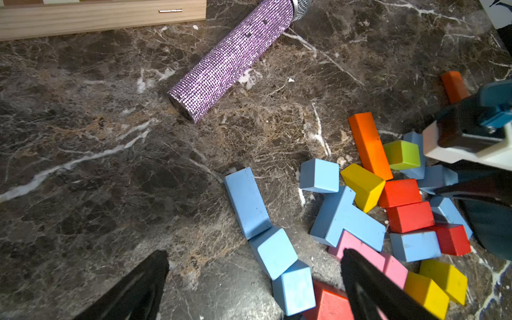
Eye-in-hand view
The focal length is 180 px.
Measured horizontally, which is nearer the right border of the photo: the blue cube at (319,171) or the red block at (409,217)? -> the red block
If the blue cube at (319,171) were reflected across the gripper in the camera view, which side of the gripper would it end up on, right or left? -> left
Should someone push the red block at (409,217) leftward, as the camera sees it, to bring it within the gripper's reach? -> yes
